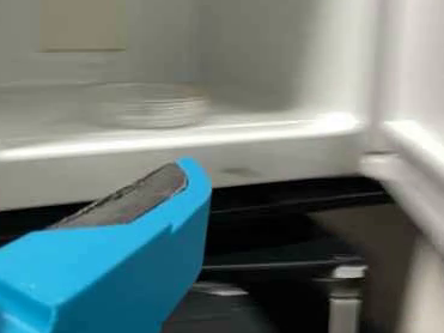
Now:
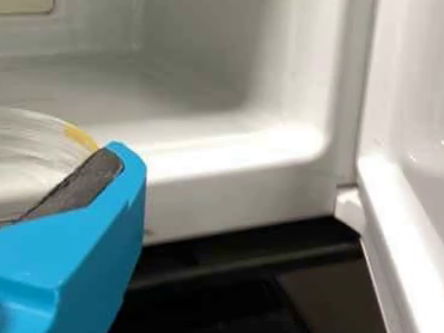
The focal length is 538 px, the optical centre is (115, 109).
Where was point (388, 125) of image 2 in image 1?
[396, 107]
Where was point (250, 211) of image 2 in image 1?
[307, 168]
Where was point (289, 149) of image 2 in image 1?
[329, 128]
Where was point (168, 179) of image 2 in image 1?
[255, 142]
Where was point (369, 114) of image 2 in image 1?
[383, 101]
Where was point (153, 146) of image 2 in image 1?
[236, 127]
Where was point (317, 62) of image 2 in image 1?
[346, 70]
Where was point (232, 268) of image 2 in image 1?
[297, 206]
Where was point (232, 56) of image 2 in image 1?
[277, 75]
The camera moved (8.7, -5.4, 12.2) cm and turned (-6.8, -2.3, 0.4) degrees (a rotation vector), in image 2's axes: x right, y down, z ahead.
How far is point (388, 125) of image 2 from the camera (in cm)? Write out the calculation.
Same point in image 1: (396, 107)
Lens distortion: small
With the camera's turn undone = (396, 107) rotated by (6.8, 2.3, -0.4) degrees = (426, 40)
Shift in y = 40 − 125 = -85 px
Pixels from centre = 40 − 109 = -69 px
Depth = (focal length × move down − pixels from centre × move ahead) ÷ shift = (538 × (-5.4) − (-69) × 12.2) ÷ (-85) = (-2905.2 − (-841.8)) ÷ (-85) = -2063.4 ÷ (-85) = 24.3 cm
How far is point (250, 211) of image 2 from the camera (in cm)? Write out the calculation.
Same point in image 1: (307, 168)
Lens distortion: small
With the camera's turn undone = (307, 168) rotated by (6.8, 2.3, -0.4) degrees = (331, 103)
Shift in y = 103 − 211 = -108 px
Pixels from centre = 103 − 109 = -6 px
Depth = (focal length × move down − pixels from centre × move ahead) ÷ shift = (538 × (-5.4) − (-6) × 12.2) ÷ (-108) = (-2905.2 − (-73.2)) ÷ (-108) = -2832 ÷ (-108) = 26.2 cm
